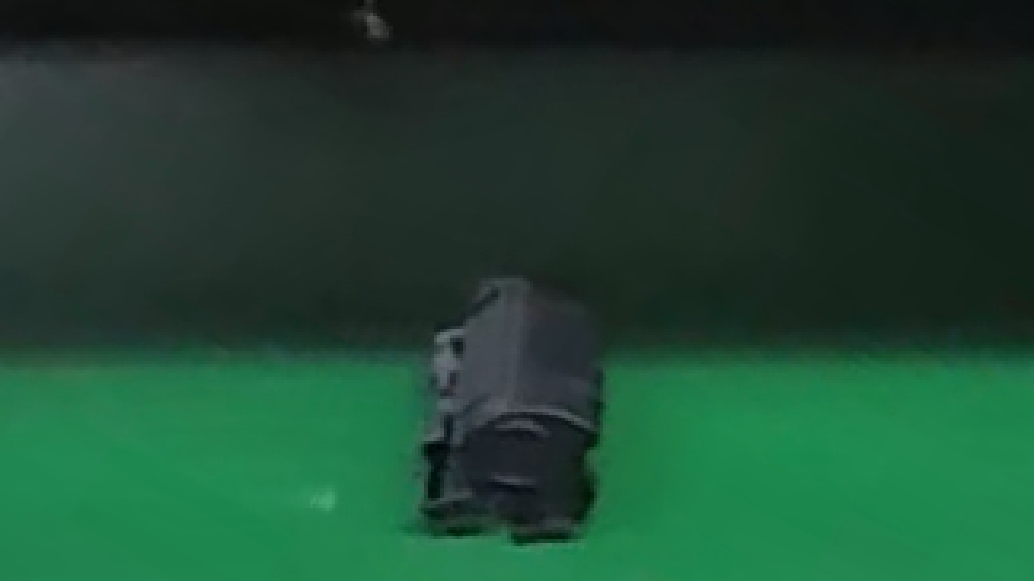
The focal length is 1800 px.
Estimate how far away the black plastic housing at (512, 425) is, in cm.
50.3
